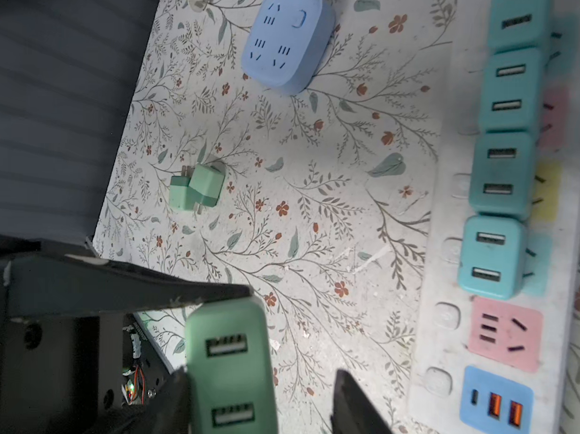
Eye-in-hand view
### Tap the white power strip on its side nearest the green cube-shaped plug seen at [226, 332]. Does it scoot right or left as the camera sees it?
Right

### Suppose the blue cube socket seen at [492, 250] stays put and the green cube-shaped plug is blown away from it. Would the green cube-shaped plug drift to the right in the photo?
No

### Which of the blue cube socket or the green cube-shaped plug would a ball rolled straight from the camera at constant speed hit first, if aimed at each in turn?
The green cube-shaped plug

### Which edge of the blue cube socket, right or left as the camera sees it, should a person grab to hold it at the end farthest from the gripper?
Right

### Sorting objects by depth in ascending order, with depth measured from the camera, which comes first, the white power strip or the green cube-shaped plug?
The green cube-shaped plug

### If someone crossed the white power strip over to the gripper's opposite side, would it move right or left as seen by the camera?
Left

